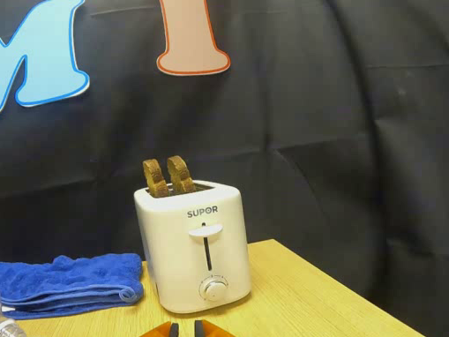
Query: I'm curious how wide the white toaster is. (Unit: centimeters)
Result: roughly 12.3 cm
